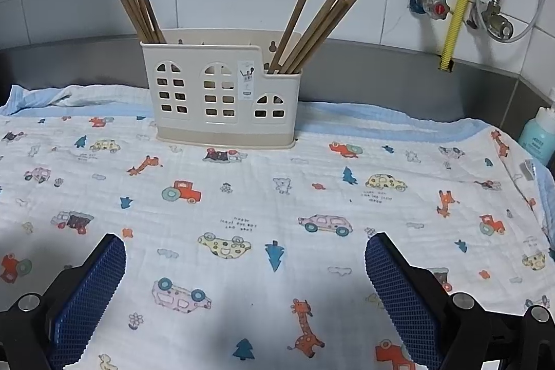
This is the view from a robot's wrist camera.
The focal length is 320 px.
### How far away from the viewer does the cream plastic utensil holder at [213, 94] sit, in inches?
14.9 inches.

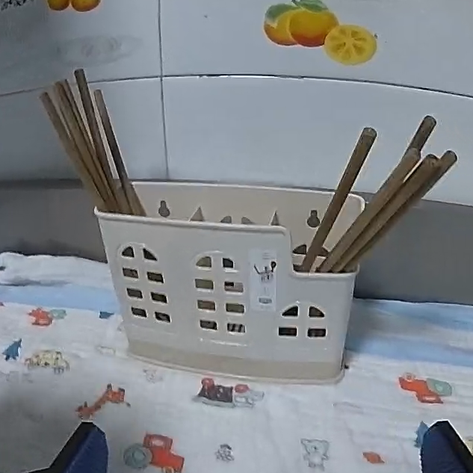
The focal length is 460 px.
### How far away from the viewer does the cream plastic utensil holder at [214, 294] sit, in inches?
13.3 inches.

